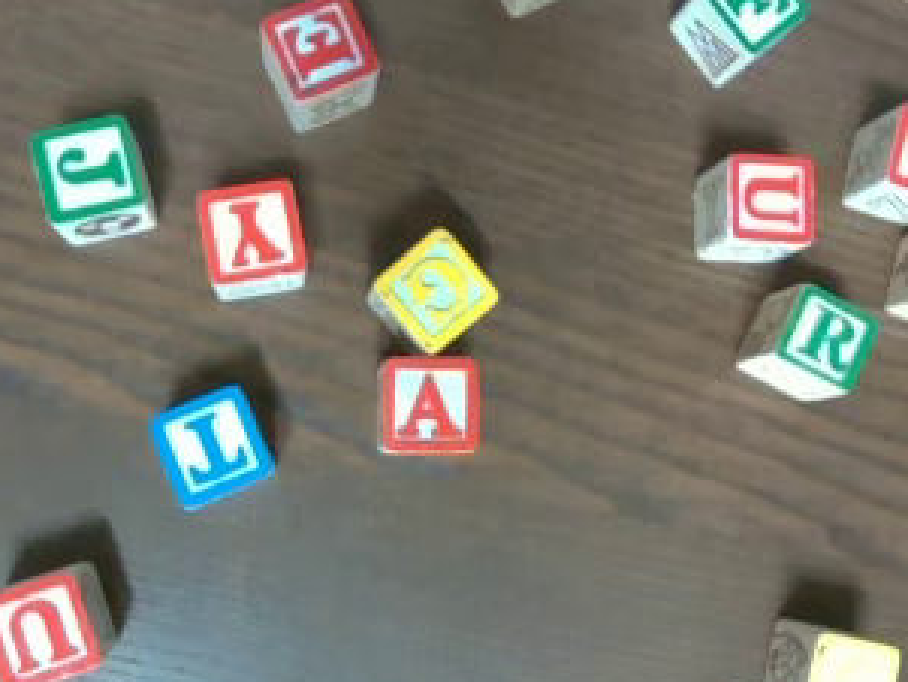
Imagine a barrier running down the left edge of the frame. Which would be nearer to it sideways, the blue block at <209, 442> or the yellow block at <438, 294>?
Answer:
the blue block
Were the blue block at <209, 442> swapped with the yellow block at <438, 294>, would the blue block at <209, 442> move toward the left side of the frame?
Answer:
no
